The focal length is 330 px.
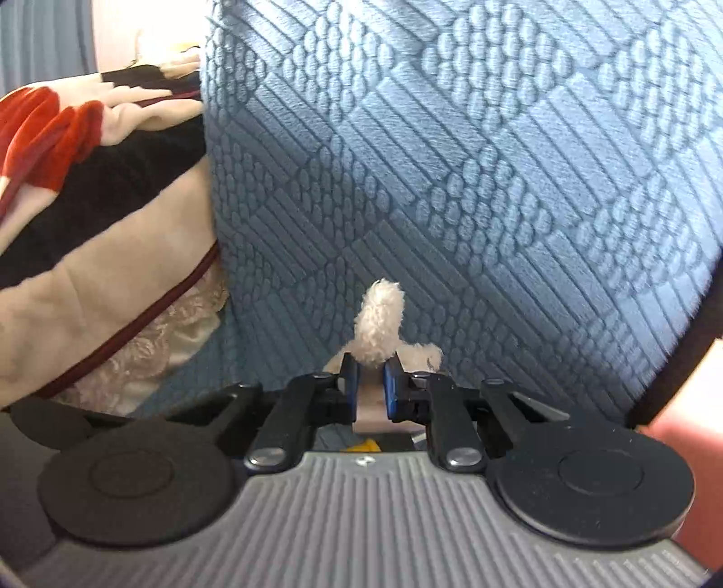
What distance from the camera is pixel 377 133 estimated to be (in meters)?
0.17

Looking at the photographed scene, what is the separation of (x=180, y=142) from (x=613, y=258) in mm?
321

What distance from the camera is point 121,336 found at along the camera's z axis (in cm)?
19.9

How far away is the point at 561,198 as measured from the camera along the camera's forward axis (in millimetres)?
145

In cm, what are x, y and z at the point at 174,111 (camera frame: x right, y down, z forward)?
(-17.0, -14.8, 23.5)

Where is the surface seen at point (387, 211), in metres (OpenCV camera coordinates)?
(0.013, -0.039, 0.194)

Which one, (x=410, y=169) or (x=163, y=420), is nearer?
(x=163, y=420)

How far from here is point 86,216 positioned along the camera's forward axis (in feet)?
0.56

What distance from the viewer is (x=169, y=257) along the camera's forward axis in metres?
0.23

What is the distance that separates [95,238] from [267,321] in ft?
0.51

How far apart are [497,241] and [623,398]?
149 millimetres

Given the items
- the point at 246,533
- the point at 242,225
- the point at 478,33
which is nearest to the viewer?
the point at 246,533

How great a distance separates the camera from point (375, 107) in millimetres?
166

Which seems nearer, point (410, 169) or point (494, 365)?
point (410, 169)

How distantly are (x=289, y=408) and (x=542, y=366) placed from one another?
0.597ft

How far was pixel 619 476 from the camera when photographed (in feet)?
0.13

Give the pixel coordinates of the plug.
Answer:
[371, 414]

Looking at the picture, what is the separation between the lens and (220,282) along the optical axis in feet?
0.93
